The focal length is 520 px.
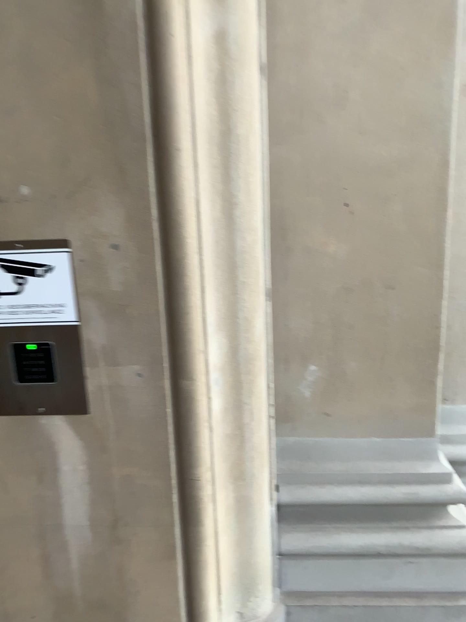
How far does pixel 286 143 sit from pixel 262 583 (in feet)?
3.59

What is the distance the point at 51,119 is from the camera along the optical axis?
2.99 feet

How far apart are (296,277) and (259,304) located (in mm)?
203

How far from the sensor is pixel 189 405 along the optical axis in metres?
1.03

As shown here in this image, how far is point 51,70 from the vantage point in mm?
892

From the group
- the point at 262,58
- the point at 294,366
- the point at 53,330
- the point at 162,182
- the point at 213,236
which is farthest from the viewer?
the point at 294,366

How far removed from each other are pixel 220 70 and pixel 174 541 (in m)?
0.97

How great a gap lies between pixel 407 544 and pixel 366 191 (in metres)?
0.92

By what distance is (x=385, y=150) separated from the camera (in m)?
1.23

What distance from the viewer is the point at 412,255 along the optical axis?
1.28 metres

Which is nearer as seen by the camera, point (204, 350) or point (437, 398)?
point (204, 350)

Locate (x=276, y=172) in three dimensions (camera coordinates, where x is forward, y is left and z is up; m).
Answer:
(1.26, -0.11, 0.32)

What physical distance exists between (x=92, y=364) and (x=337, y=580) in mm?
906

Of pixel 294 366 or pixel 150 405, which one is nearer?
pixel 150 405

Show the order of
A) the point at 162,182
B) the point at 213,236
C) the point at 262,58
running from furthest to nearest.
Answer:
1. the point at 262,58
2. the point at 213,236
3. the point at 162,182

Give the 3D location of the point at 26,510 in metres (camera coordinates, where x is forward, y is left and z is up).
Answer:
(1.11, 0.44, -0.44)

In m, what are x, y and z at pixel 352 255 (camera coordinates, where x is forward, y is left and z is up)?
(1.29, -0.30, 0.12)

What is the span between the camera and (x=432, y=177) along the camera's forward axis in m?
1.23

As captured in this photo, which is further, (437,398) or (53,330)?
(437,398)

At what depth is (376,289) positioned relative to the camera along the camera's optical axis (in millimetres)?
1308

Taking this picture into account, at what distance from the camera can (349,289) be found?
131 cm

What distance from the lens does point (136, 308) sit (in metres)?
0.98

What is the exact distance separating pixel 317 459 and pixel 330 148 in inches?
32.2
